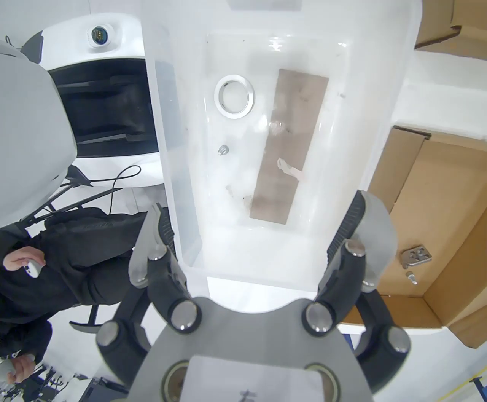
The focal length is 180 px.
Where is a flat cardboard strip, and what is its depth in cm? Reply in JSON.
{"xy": [300, 99], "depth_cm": 22.3}
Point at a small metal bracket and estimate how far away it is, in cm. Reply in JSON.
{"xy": [417, 256], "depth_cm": 29.0}
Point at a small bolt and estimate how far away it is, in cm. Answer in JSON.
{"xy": [222, 149], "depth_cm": 25.2}
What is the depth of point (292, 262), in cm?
34.7
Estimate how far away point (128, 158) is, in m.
0.68
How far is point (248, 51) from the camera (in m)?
0.20
